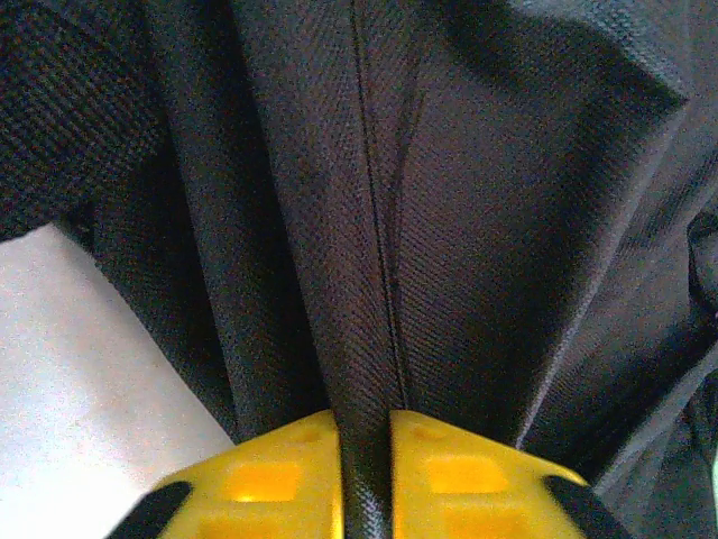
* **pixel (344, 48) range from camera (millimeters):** 69
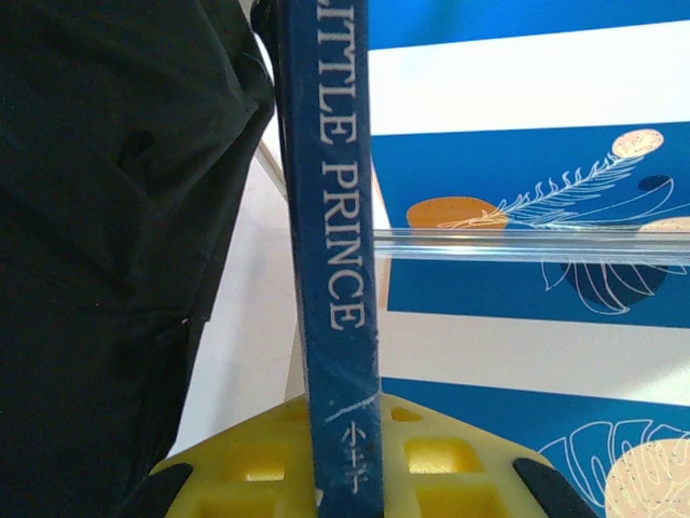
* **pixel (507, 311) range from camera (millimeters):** 688
